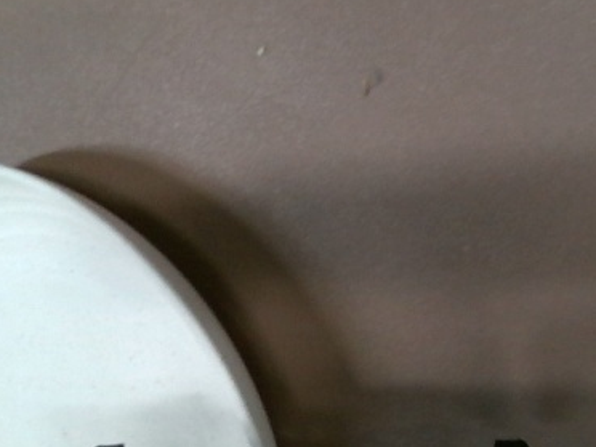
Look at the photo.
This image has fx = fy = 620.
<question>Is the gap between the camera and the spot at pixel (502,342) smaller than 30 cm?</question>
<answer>Yes.</answer>
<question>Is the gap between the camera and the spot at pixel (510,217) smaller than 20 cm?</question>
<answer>Yes.</answer>
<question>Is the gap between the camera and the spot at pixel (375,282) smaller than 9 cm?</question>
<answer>No.</answer>
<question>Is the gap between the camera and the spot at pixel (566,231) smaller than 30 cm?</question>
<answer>Yes.</answer>
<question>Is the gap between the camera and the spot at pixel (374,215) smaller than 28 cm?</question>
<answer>Yes.</answer>
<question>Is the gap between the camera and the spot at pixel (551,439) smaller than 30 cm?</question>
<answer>Yes.</answer>
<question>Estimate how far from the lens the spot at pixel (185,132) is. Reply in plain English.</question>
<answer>17.7 cm from the camera.</answer>
